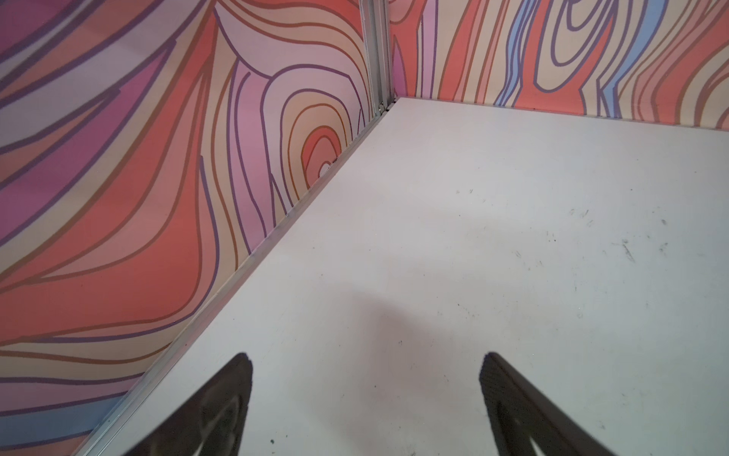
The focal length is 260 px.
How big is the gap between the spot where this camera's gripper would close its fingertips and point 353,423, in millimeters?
109

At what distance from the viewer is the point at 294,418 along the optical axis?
0.180 meters

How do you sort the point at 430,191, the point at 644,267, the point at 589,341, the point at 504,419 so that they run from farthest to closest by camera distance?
the point at 430,191 → the point at 644,267 → the point at 589,341 → the point at 504,419

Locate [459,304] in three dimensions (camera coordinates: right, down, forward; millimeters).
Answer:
(78, 63, 212)

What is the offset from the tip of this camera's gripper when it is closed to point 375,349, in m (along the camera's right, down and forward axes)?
(0.008, 0.041, 0.106)

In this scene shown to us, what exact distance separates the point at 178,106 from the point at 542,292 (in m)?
0.346

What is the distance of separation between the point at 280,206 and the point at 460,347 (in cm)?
28.3

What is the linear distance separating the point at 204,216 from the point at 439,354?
0.263 meters

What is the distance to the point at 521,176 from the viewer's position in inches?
11.52

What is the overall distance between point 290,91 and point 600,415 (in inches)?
15.75

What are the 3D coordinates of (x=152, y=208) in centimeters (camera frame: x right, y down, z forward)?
(-19.4, -1.3, 23.2)

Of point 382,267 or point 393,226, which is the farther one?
point 393,226

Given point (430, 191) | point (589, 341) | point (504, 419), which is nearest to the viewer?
point (504, 419)

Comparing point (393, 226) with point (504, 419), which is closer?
point (504, 419)

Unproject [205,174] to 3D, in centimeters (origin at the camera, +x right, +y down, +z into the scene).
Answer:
(-16.6, -4.8, 26.3)

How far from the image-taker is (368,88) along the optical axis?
0.478 meters

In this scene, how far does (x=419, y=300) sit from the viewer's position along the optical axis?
219 mm

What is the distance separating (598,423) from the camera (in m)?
0.154

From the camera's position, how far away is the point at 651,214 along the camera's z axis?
237 mm

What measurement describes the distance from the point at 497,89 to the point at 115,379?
58.7 cm

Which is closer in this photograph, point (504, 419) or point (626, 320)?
point (504, 419)

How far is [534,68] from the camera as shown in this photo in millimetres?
371

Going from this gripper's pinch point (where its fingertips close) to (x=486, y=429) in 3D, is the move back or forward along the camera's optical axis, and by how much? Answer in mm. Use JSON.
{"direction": "back", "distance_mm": 23}

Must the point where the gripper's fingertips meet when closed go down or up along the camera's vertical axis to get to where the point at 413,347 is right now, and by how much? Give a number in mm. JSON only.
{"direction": "down", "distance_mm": 38}

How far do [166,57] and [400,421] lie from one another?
31.8cm

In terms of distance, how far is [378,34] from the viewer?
0.421 metres

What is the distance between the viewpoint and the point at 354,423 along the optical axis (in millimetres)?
173
